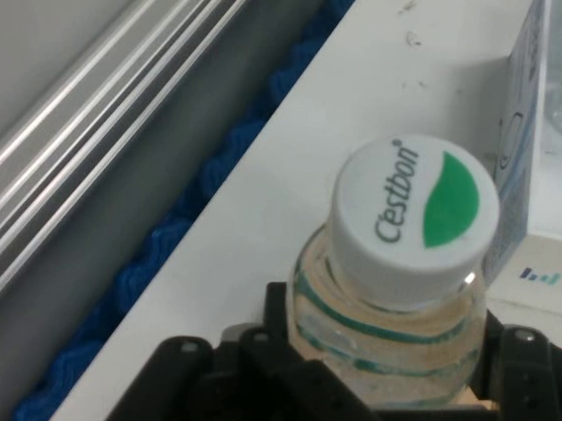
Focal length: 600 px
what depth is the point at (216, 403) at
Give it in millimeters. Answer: Approximately 127 millimeters.
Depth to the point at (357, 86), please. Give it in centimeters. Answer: Its depth is about 44.6 centimeters.
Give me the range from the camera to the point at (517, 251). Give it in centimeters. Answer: Roughly 30.9 centimeters.
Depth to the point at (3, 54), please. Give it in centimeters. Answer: About 45.3 centimeters.
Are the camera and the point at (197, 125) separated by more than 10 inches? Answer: Yes.
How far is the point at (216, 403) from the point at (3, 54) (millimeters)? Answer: Roughly 413 millimeters in a straight line.
